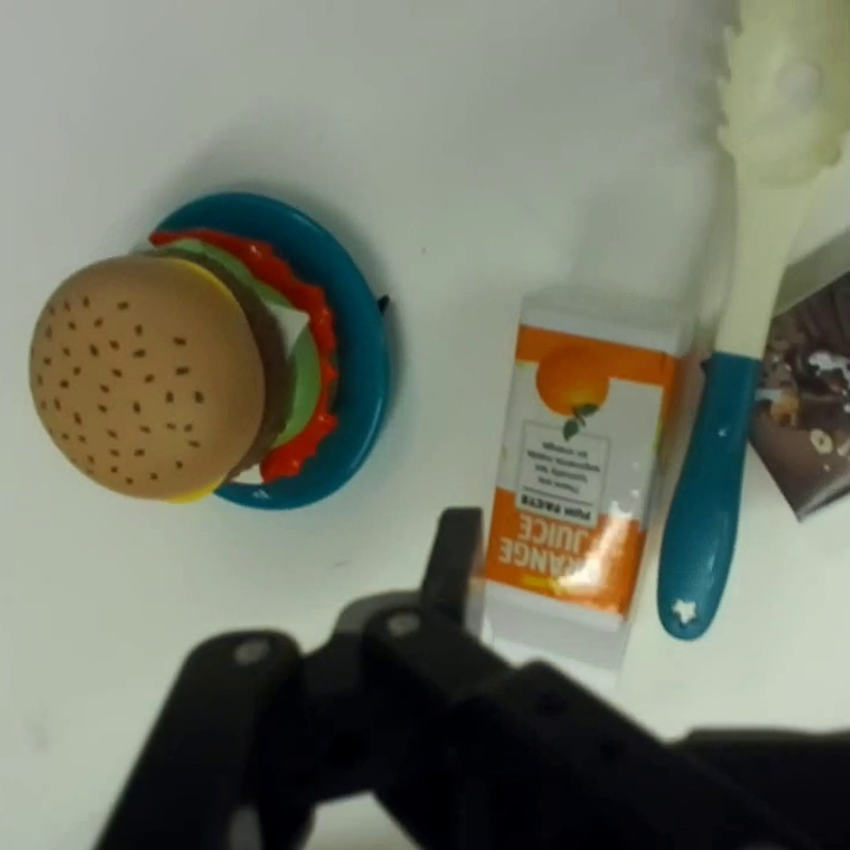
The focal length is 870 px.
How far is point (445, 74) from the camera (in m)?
0.240
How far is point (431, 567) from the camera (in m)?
0.132
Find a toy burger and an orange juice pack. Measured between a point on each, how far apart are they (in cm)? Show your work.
Toy burger: at (146, 378), depth ≈ 21.2 cm
Orange juice pack: at (571, 472), depth ≈ 20.3 cm
Offset in the image plane ≈ 10.6 cm
Depth offset = 21.2 - 20.3 = 0.9 cm
Straight-line distance = √(offset in the image plane² + depth offset²) = √(10.6² + 0.9²) = 10.6 cm
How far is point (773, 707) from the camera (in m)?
0.255
